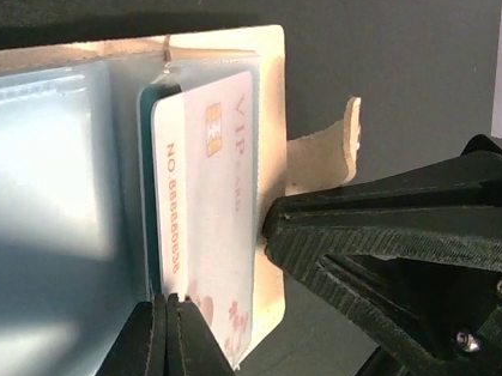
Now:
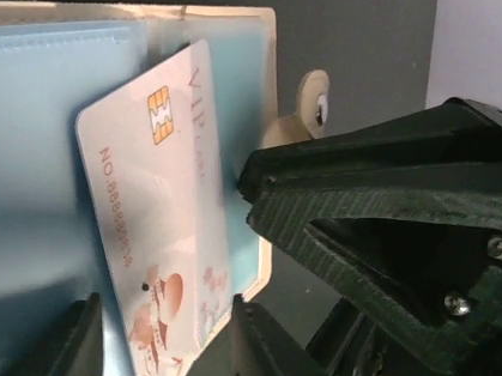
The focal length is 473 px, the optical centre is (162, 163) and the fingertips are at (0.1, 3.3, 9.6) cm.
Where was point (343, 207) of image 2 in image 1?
[353, 244]
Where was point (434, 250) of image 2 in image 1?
[449, 290]
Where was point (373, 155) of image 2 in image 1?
[392, 201]
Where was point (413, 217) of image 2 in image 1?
[421, 256]
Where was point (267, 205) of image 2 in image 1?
[282, 239]
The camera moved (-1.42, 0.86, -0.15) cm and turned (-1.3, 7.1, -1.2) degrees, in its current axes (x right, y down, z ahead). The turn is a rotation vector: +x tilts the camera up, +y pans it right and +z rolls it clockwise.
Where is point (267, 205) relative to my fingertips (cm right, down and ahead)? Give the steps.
Match in image 1: (282, 239)
Lens distortion: small
With the camera's turn undone = (282, 239) rotated by (1.3, -7.1, 1.2) degrees = (219, 228)
Parallax in x = 219 - 267 = -48 px
Pixels from centre = 219 - 162 = 57 px
Depth = (focal length * move right - pixels from centre * move ahead) / parallax = (473 * (-1.42) - 57 * (-0.15)) / (-48) = (-671.66 - (-8.55)) / (-48) = -663.11 / (-48) = 13.8 cm
Right of the camera = (x - centre x) * depth / focal length = (267 - 162) * 13.8 / 473 = 3.1 cm
Down from the camera = (y - centre y) * depth / focal length = (205 - 163) * 13.8 / 473 = 1.2 cm
Offset = (right, down, depth) - fingertips = (3.1, 1.2, 13.8) - (0.1, 3.3, 9.6) = (3.0, -2.1, 4.2) cm
Would closing now pinch that exact spot? no
